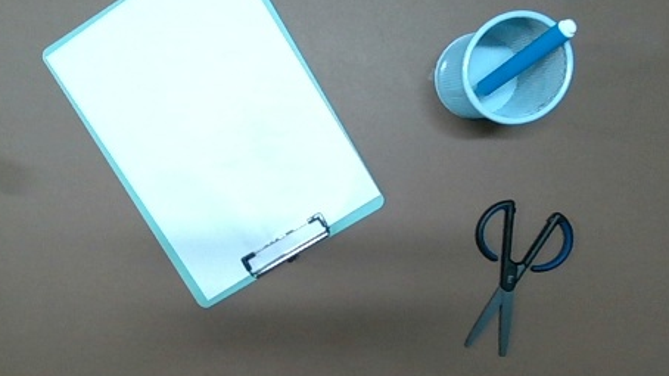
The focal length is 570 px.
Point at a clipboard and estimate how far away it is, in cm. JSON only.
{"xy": [196, 95], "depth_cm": 57.0}
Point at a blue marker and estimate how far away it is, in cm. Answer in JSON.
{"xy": [560, 34], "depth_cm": 44.0}
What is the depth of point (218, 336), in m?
0.611
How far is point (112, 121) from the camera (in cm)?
57.8
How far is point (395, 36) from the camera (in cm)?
55.4
